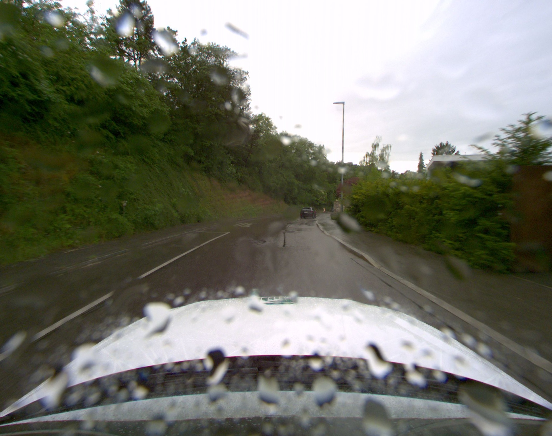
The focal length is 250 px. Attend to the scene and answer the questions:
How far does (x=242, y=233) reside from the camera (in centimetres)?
1290

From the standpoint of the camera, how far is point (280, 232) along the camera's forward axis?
13.5 meters

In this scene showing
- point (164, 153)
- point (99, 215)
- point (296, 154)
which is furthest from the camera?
point (296, 154)

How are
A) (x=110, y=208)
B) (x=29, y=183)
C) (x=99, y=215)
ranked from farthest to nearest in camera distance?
1. (x=110, y=208)
2. (x=99, y=215)
3. (x=29, y=183)

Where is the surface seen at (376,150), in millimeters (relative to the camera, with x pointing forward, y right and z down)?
(45274, 17889, -11926)

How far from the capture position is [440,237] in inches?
271

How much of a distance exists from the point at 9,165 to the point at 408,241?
12.1 m

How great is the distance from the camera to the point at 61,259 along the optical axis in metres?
6.22

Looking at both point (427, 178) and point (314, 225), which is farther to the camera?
point (314, 225)

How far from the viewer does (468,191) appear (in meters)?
5.55

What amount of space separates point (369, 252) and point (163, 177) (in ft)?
44.7

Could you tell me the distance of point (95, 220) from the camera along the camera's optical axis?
924 centimetres

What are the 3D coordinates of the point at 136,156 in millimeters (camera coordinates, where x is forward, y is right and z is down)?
(13429, -7593, -3301)

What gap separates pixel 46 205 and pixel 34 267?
231cm

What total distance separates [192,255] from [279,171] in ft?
166

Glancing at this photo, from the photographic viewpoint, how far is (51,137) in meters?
8.25

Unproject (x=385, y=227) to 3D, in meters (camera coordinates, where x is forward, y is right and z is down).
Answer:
(10.49, 4.42, 0.37)

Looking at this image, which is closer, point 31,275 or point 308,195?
point 31,275

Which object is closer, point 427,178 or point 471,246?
point 471,246

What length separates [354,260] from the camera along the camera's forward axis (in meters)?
6.97

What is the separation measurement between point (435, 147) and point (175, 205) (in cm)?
6516

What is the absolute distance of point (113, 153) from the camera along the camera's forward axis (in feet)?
41.2

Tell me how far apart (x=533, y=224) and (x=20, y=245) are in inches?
454
